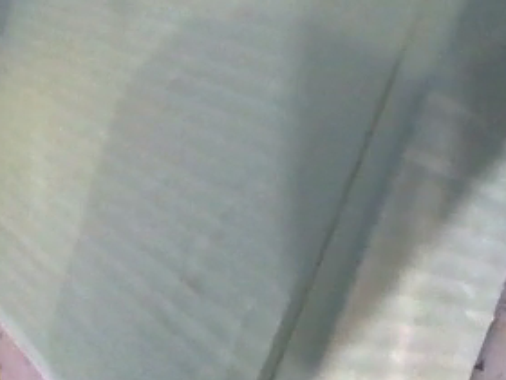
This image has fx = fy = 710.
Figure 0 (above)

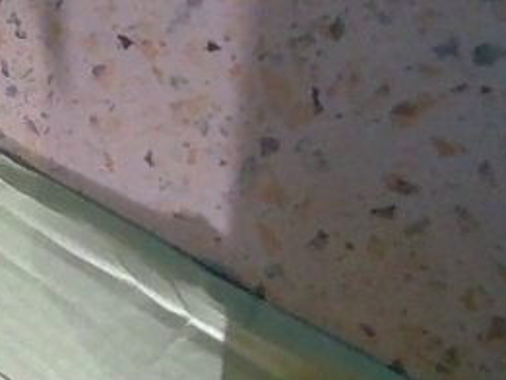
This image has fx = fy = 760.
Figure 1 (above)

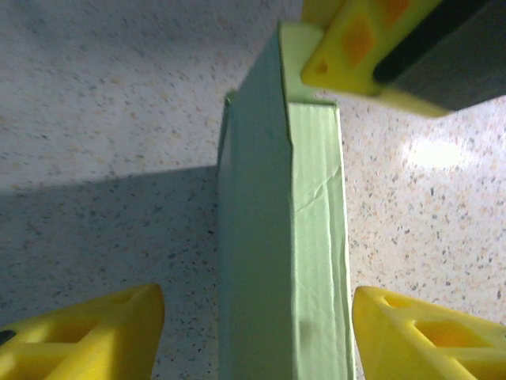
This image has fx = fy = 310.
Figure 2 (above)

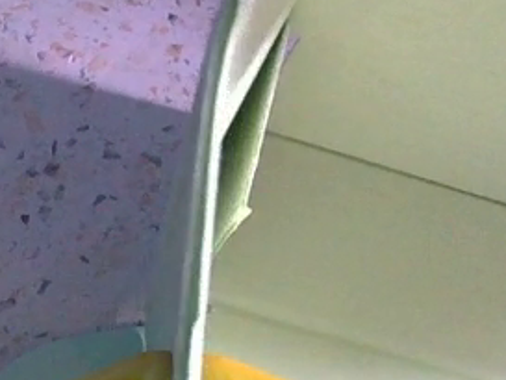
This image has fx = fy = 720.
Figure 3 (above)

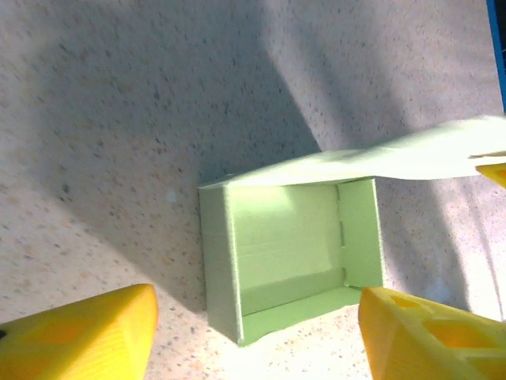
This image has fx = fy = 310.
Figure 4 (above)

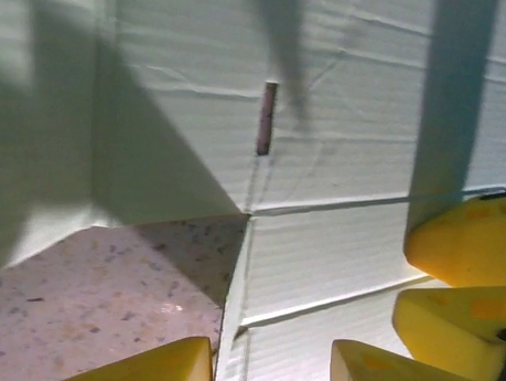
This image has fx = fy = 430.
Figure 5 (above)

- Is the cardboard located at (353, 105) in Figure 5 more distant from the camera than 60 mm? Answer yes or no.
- Yes
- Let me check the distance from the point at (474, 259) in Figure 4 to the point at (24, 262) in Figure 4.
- I get 539 mm.
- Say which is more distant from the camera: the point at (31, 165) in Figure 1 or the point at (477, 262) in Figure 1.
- The point at (31, 165) in Figure 1.
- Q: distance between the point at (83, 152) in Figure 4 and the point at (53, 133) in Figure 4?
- 19 mm
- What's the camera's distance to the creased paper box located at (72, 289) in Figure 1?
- I'd say 107 mm.
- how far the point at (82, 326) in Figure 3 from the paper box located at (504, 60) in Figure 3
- The distance is about 90 mm.
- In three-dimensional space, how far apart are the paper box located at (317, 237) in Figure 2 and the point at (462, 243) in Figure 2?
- Around 170 mm, point to point.
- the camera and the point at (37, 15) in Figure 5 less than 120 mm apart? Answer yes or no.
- Yes
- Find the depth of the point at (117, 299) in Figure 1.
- Close to 102 mm.
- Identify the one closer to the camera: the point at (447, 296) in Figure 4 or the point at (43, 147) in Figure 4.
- The closer one is the point at (43, 147) in Figure 4.
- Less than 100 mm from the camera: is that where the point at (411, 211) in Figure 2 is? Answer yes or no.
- No
